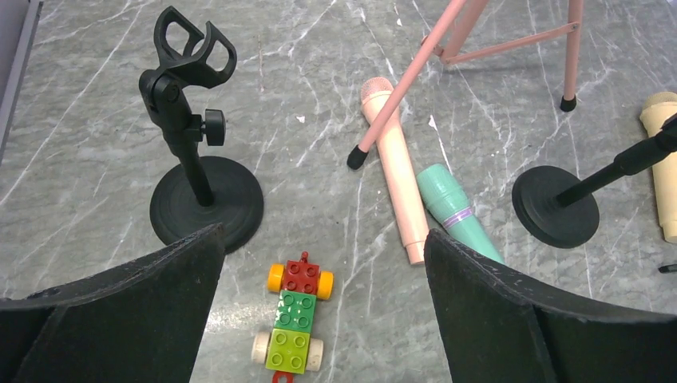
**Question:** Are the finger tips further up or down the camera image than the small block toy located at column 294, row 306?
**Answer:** up

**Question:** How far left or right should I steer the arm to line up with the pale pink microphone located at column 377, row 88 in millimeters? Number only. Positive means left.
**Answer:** -52

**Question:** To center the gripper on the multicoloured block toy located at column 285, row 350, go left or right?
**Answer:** left

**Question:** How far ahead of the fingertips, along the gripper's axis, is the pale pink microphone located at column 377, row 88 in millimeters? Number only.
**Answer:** 285

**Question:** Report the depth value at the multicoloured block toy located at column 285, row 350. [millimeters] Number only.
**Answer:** 283

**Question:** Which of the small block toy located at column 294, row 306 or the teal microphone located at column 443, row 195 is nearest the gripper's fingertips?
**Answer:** small block toy

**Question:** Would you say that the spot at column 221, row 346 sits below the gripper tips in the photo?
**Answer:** yes

